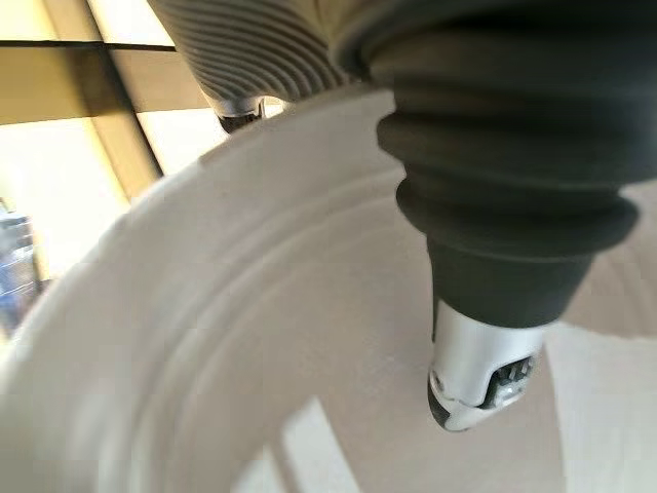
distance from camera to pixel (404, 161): 6.8 cm.
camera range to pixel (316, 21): 6.5 cm.
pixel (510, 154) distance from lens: 5.3 cm.
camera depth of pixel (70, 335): 9.3 cm.
